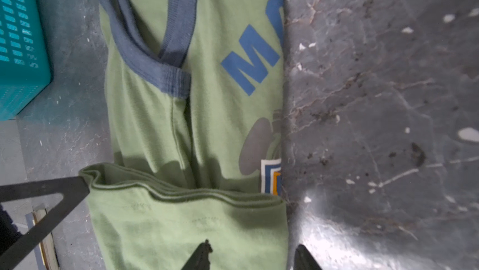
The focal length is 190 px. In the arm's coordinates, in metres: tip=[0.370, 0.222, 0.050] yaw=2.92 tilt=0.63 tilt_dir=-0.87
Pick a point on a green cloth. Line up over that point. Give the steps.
Green cloth: at (177, 194)
Spot straight below the gripper: (266, 234)
Offset right in the image ≈ -0.065 m
Offset up in the image ≈ 0.013 m
Image right, in the arm's axes = (cos(yaw), sin(yaw)) = (cos(2.92), sin(2.92)) = (-0.976, 0.220)
Image up, in the arm's axes = (-sin(yaw), cos(yaw)) = (-0.220, -0.976)
Move = offset right × image right + offset up × image up = -0.065 × (-0.976, 0.220) + 0.013 × (-0.220, -0.976) = (0.061, -0.027) m
Goal = tip + move = (0.370, 0.222) + (0.061, -0.027) = (0.431, 0.195) m
Distance to move = √(0.061² + (-0.027)²) = 0.067 m
Lined up already (within 0.02 m)? 0.067 ≥ 0.02, so no
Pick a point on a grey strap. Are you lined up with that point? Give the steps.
Grey strap: at (162, 72)
Spot straight below the gripper: (266, 234)
Offset right in the image ≈ -0.075 m
Offset up in the image ≈ 0.093 m
Image right, in the arm's axes = (cos(yaw), sin(yaw)) = (cos(2.92), sin(2.92)) = (-0.976, 0.220)
Image up, in the arm's axes = (-sin(yaw), cos(yaw)) = (-0.220, -0.976)
Move = offset right × image right + offset up × image up = -0.075 × (-0.976, 0.220) + 0.093 × (-0.220, -0.976) = (0.053, -0.107) m
Goal = tip + move = (0.370, 0.222) + (0.053, -0.107) = (0.423, 0.115) m
Distance to move = √(0.053² + (-0.107)²) = 0.119 m
Lined up (within 0.02 m)? 0.119 ≥ 0.02, so no
